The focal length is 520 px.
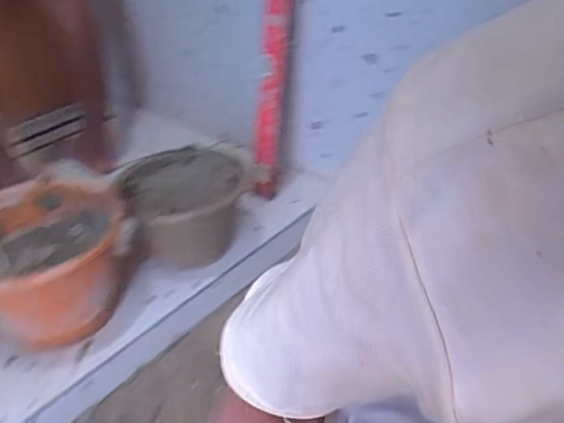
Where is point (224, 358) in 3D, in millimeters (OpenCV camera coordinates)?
(-36, 93, 330)

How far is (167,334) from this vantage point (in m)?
0.932

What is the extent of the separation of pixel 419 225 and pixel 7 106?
1717 mm

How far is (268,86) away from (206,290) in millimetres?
467

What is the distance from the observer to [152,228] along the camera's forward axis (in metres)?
0.900

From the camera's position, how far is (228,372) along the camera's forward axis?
32.9cm

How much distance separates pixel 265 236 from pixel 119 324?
356 mm

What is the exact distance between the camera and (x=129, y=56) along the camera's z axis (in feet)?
5.179

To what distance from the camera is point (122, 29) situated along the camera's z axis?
4.984ft

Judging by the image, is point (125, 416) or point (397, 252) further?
point (125, 416)

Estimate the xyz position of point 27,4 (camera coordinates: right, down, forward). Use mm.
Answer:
(-645, -527, 1329)

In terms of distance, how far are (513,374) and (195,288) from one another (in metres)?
0.848

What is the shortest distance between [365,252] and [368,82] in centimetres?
90.9

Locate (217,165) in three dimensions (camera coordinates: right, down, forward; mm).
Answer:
(-128, -92, 1037)

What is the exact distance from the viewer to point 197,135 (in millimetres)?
1716

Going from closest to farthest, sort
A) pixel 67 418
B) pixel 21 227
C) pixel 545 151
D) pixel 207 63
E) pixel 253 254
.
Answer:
pixel 545 151
pixel 67 418
pixel 21 227
pixel 253 254
pixel 207 63

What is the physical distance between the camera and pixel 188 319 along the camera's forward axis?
0.959m

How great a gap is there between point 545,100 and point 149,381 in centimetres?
85.7

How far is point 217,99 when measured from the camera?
1.755 m

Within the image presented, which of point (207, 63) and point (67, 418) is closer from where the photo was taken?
point (67, 418)

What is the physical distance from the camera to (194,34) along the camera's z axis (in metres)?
1.510

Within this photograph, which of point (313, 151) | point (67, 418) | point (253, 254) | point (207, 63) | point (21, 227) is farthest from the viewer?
point (207, 63)

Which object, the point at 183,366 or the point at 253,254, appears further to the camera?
the point at 253,254
